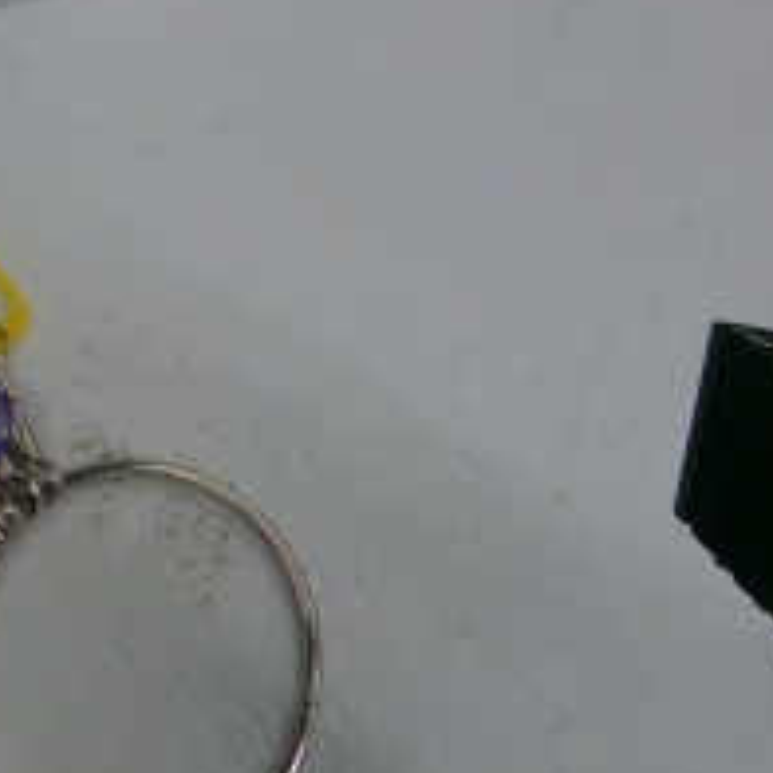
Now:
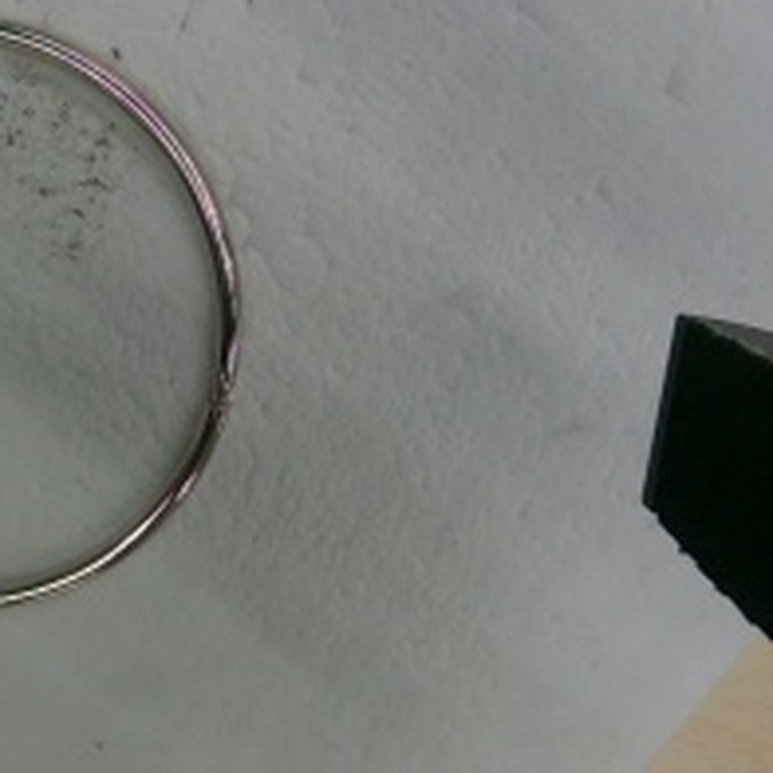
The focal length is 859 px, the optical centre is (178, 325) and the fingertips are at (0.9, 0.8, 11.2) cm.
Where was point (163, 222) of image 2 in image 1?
[264, 583]
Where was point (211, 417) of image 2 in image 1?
[303, 715]
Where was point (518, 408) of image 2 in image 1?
[521, 709]
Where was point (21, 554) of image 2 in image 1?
out of view
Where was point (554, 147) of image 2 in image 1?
[500, 532]
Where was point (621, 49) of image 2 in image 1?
[524, 476]
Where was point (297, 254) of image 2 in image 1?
[352, 603]
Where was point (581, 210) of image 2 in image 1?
[527, 570]
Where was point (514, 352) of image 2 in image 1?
[508, 667]
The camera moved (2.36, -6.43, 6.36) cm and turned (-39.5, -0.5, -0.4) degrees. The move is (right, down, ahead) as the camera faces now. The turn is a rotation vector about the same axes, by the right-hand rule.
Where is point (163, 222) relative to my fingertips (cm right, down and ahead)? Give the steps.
In image 1: (264, 583)
Lens distortion: small
With the camera's turn undone = (264, 583) rotated by (39.5, 0.5, 0.4) degrees = (276, -35)
Shift in y = -35 − 222 = -257 px
Pixels from centre = -35 − 325 = -360 px
Depth = (focal length × move down − pixels from centre × move ahead) / shift = (859 × (-6.43) − (-360) × 6.36) / (-257) = (-5523.37 − (-2289.6)) / (-257) = -3233.77 / (-257) = 12.6 cm
Right of the camera = (x − centre x) × depth / focal length = (163 − 178) × 12.6 / 859 = -0.2 cm
Down from the camera = (y − centre y) × depth / focal length = (222 − 325) × 12.6 / 859 = -1.5 cm
From the fingertips = (right, down, depth) − fingertips = (-0.2, -1.5, 12.6) − (0.9, 0.8, 11.2) = (-1.1, -2.3, 1.4) cm
If I closed now, would that point be between the fingertips? no
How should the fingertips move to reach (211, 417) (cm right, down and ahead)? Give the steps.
In image 1: (303, 715)
Lens distortion: small
With the camera's turn undone = (303, 715) rotated by (39.5, 0.5, 0.4) degrees = (303, 94)
Shift in y = 94 − 417 = -323 px
Pixels from centre = 94 − 325 = -231 px
Depth = (focal length × move down − pixels from centre × move ahead) / shift = (859 × (-6.43) − (-231) × 6.36) / (-323) = (-5523.37 − (-1469.16)) / (-323) = -4054.21 / (-323) = 12.6 cm
Right of the camera = (x − centre x) × depth / focal length = (211 − 178) × 12.6 / 859 = 0.5 cm
Down from the camera = (y − centre y) × depth / focal length = (417 − 325) × 12.6 / 859 = 1.3 cm
From the fingertips = (right, down, depth) − fingertips = (0.5, 1.3, 12.6) − (0.9, 0.8, 11.2) = (-0.4, 0.5, 1.4) cm
If I closed now, would that point be between the fingertips? maybe
